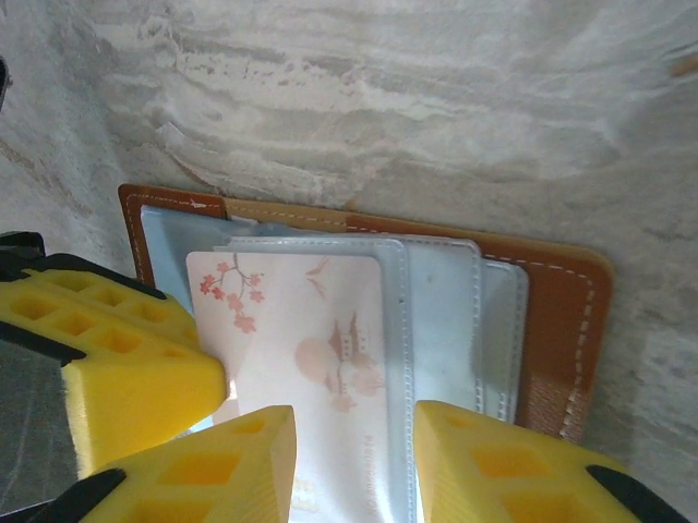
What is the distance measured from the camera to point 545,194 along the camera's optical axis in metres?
0.078

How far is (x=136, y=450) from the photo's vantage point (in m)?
0.109

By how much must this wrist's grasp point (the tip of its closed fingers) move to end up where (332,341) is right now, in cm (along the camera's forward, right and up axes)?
(1.3, -0.6, 1.6)

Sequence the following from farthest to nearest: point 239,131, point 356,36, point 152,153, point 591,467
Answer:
point 152,153 → point 239,131 → point 356,36 → point 591,467

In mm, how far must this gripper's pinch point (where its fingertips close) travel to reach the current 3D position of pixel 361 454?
27

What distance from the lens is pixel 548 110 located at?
2.91 inches

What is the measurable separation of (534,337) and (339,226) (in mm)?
51

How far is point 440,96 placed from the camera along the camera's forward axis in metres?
0.084

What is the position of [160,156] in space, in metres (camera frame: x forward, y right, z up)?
(0.146, -0.065, 0.036)

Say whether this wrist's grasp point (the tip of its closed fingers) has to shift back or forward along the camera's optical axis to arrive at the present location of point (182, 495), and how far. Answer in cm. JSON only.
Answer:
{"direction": "back", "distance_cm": 3.5}

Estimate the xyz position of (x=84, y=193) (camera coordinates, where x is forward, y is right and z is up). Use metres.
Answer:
(0.190, -0.120, 0.031)

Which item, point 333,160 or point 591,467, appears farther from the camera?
point 333,160

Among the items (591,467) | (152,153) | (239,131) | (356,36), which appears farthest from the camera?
(152,153)

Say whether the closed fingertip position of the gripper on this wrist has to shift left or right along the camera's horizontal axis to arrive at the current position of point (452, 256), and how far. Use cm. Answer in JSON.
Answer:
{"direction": "right", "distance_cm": 2.0}

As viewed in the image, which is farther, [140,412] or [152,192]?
[152,192]

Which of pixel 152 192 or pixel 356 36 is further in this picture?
pixel 152 192

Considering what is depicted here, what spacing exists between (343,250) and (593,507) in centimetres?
6.5

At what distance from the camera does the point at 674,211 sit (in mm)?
68

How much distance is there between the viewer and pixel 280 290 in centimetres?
10.7

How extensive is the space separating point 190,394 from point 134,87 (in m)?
0.103

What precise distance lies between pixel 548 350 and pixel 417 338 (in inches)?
1.09

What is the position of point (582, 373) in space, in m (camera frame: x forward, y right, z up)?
(0.083, 0.045, -0.022)

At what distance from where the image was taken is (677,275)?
70 millimetres

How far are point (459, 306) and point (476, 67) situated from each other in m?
0.047

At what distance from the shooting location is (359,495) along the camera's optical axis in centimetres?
11.8

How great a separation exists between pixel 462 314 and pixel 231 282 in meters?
0.059

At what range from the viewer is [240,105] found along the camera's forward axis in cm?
11.7
